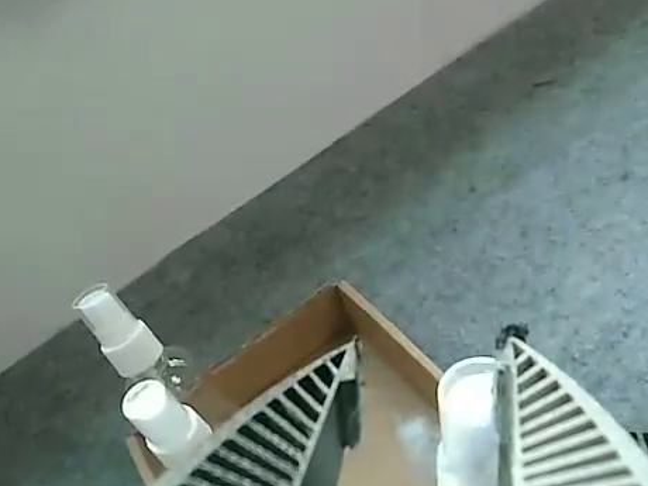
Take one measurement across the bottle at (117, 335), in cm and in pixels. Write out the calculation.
Actual size ≈ 7.0 cm
Endpoints: (75, 301), (188, 394)
Apparent size = √((188 - 75)² + (394 - 301)²) = 146 px
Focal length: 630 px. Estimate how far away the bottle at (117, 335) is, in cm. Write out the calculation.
Distance = focal length × actual size / apparent size = 630 × 7.0 / 146 = 30.2 cm
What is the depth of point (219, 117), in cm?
47.3
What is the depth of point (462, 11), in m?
0.572
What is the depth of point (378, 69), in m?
0.545
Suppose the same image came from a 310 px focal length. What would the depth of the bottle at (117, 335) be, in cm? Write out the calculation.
Distance = focal length × actual size / apparent size = 310 × 7.0 / 146 = 14.9 cm
